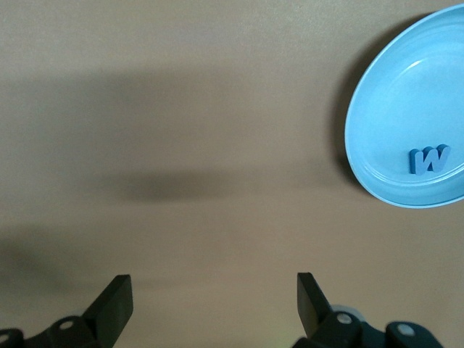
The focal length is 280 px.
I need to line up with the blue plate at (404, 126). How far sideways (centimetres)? 19.1 centimetres to the right
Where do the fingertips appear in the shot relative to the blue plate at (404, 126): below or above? below
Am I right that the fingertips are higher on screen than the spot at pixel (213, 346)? yes
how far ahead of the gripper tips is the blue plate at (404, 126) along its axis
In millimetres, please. about 137 millimetres
